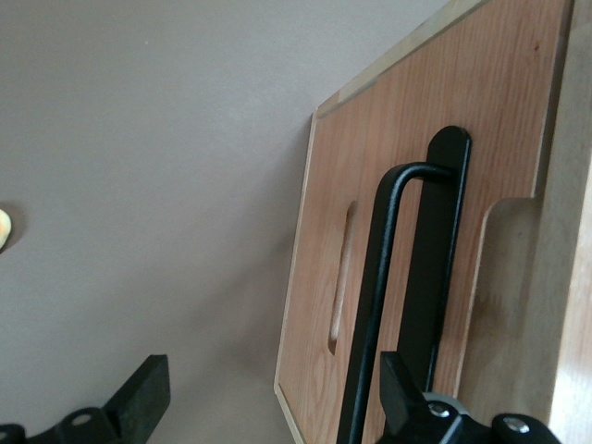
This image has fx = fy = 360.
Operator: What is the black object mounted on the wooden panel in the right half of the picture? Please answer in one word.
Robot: Handle
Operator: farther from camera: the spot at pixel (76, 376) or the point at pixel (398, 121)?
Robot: The spot at pixel (76, 376) is farther.
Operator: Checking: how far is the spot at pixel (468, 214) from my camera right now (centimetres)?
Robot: Close to 15.8 centimeters.
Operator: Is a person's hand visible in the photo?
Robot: No, none is visible.
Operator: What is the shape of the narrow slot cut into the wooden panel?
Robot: The slot is long and thin with rounded ends.
